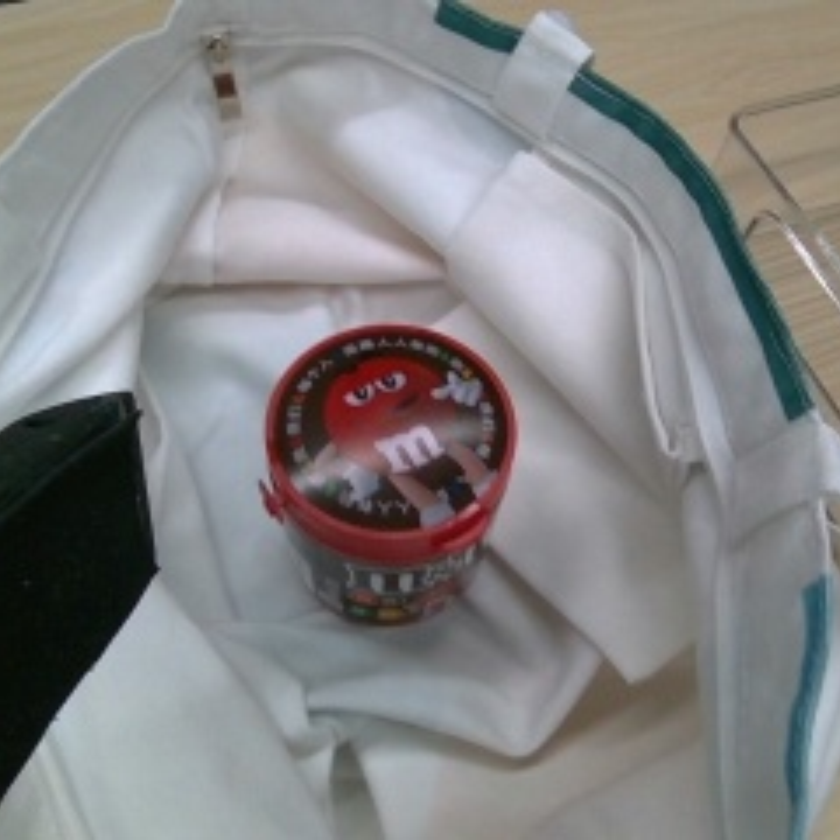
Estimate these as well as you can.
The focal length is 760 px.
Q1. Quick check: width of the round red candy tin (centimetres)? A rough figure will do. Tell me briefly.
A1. Somewhere near 6 centimeters.

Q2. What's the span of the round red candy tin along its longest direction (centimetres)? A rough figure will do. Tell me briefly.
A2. Roughly 9 centimeters.

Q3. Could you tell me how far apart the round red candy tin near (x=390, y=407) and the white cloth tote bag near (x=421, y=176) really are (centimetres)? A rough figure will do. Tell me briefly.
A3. 12 centimeters or so.

